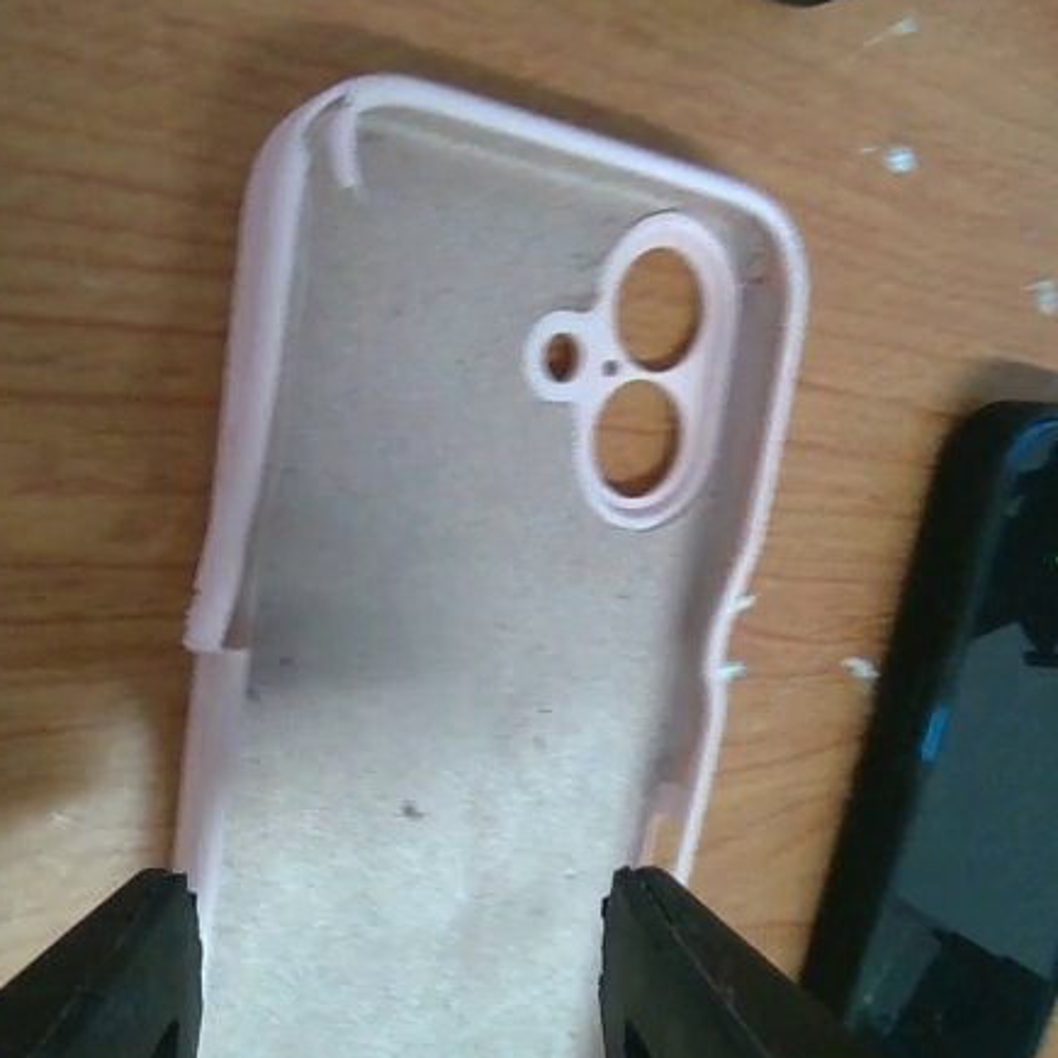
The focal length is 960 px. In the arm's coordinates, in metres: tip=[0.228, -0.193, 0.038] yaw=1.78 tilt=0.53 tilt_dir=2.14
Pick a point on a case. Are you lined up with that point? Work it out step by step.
Case: at (458, 696)
Where the gripper would land: (284, 798)
Offset right in the picture ≈ 0.025 m
Offset up in the picture ≈ 0.010 m
Picture right, in the arm's axes = (cos(yaw), sin(yaw)) = (cos(1.78), sin(1.78)) = (-0.208, 0.978)
Picture up, in the arm's axes = (-sin(yaw), cos(yaw)) = (-0.978, -0.208)
Move = offset right × picture right + offset up × picture up = 0.025 × (-0.208, 0.978) + 0.010 × (-0.978, -0.208) = (-0.015, 0.022) m
Target = tip + move = (0.228, -0.193) + (-0.015, 0.022) = (0.213, -0.171) m
Distance to move = √((-0.015)² + 0.022²) = 0.027 m
Lined up (within 0.02 m)? 0.027 ≥ 0.02, so no
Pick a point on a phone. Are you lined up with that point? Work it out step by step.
Phone: at (1025, 662)
Where the gripper would land: (284, 798)
Offset right in the picture ≈ 0.140 m
Offset up in the picture ≈ -0.002 m
Picture right, in the arm's axes = (cos(yaw), sin(yaw)) = (cos(1.78), sin(1.78)) = (-0.208, 0.978)
Picture up, in the arm's axes = (-sin(yaw), cos(yaw)) = (-0.978, -0.208)
Move = offset right × picture right + offset up × picture up = 0.140 × (-0.208, 0.978) + (-0.002) × (-0.978, -0.208) = (-0.027, 0.137) m
Target = tip + move = (0.228, -0.193) + (-0.027, 0.137) = (0.201, -0.056) m
Distance to move = √((-0.027)² + 0.137²) = 0.140 m
Lined up (within 0.02 m)? 0.140 ≥ 0.02, so no
